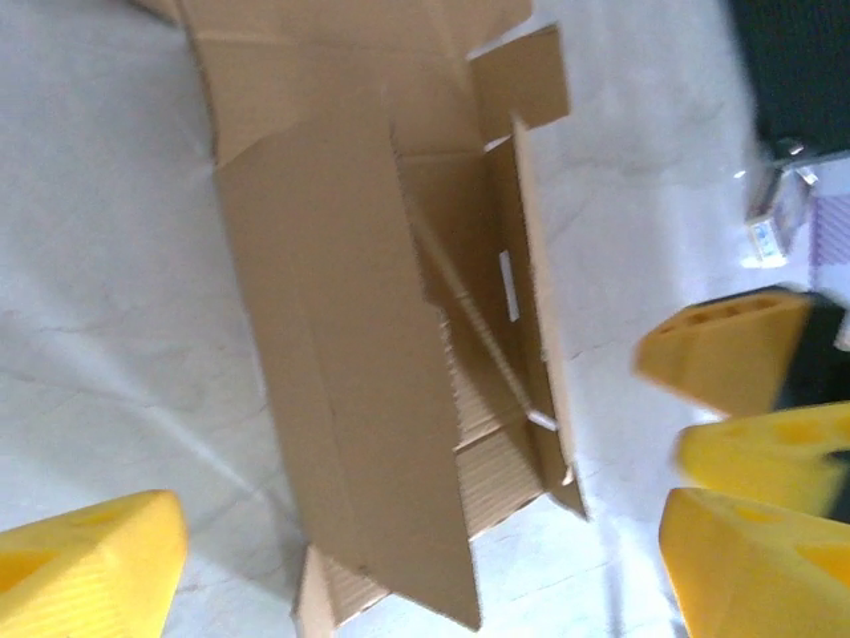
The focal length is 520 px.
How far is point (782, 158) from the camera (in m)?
0.500
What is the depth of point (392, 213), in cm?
12.4
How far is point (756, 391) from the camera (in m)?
0.205
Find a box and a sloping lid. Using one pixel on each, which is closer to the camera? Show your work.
Box: at (388, 246), depth ≈ 12.8 cm
Sloping lid: at (347, 331), depth ≈ 15.0 cm
Depths: 12.8 < 15.0
Closer: box
